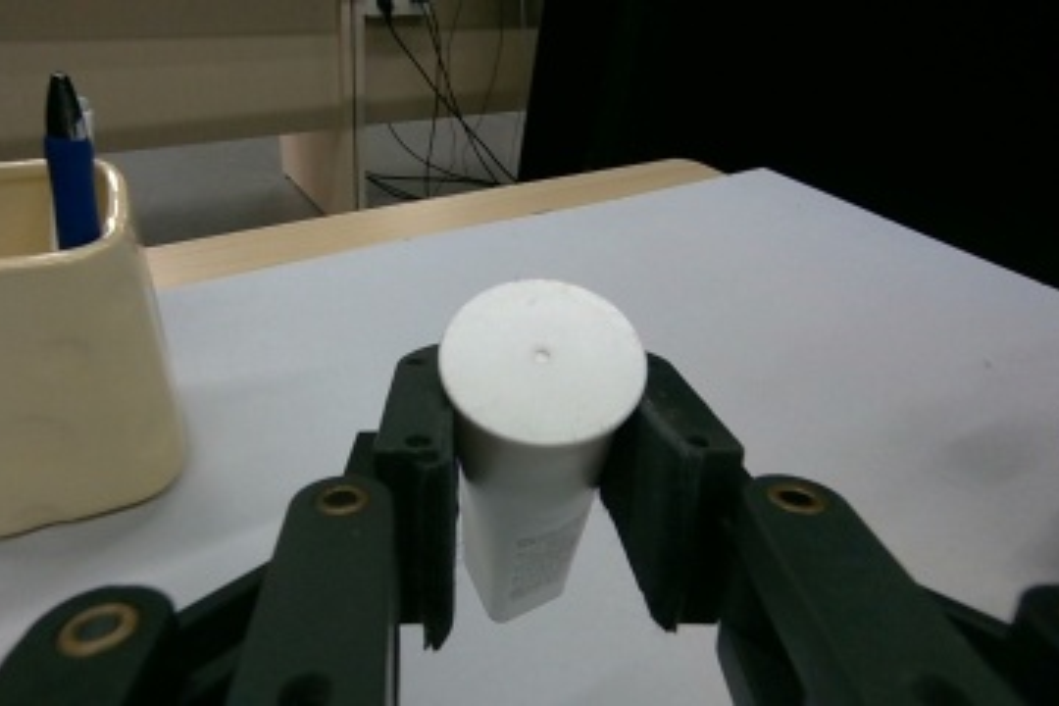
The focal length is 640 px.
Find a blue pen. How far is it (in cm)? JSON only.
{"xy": [69, 157], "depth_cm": 17.9}
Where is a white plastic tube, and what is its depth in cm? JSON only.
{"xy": [539, 428], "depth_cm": 8.5}
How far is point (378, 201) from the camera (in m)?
1.975
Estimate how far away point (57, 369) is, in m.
0.196
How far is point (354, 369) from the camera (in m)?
0.335
